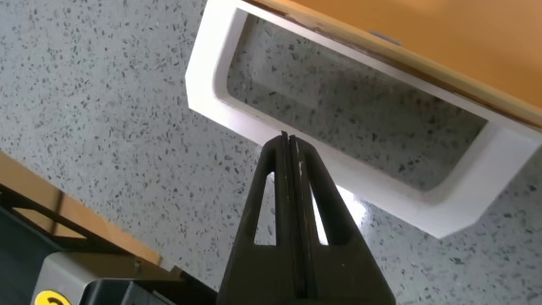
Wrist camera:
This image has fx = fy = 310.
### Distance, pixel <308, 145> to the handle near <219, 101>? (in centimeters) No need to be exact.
Around 6 cm.

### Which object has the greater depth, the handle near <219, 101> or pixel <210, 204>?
Pixel <210, 204> is further away.

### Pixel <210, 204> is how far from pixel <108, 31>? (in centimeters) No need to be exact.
Around 13 cm, point to point.

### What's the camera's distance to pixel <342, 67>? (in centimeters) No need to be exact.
The camera is 16 cm from pixel <342, 67>.

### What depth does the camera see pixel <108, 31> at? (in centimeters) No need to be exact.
20 cm.

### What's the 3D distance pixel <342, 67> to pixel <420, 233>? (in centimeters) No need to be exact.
About 10 cm apart.

